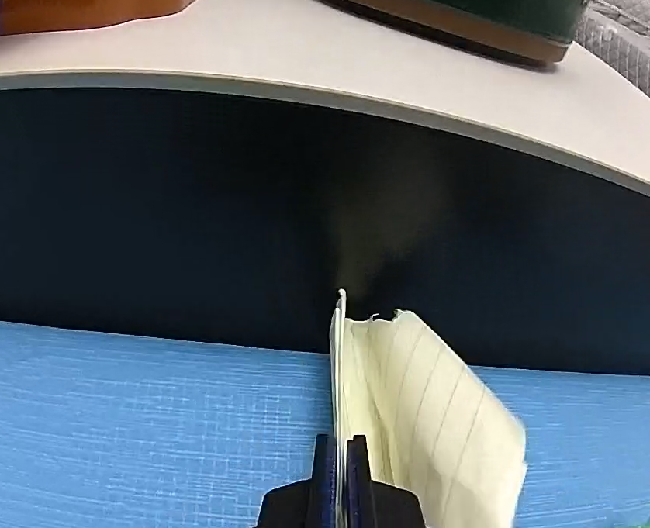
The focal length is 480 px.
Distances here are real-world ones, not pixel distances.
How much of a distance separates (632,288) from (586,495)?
3.37 inches

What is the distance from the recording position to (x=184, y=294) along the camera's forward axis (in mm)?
159

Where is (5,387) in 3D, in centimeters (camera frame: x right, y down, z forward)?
(-11.7, 4.0, 14.1)

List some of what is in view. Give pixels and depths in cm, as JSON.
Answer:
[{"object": "low table", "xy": [265, 50], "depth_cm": 13.3}]

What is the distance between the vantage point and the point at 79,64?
11.0 centimetres

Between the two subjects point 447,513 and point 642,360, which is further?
point 642,360

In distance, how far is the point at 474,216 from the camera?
0.465 feet

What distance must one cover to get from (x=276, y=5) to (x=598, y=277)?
0.170 meters

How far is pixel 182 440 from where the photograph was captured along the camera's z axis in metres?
0.143

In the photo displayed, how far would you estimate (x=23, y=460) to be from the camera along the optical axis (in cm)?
12.4

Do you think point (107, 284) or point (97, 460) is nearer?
point (97, 460)

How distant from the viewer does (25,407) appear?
0.137 m

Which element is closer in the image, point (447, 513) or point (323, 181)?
point (447, 513)

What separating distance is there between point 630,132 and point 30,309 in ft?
0.849

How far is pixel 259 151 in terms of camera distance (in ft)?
0.414

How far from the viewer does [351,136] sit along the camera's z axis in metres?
0.125

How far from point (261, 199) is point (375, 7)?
110 millimetres

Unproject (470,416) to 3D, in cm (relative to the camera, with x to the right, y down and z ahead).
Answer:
(4.2, 4.3, 12.6)
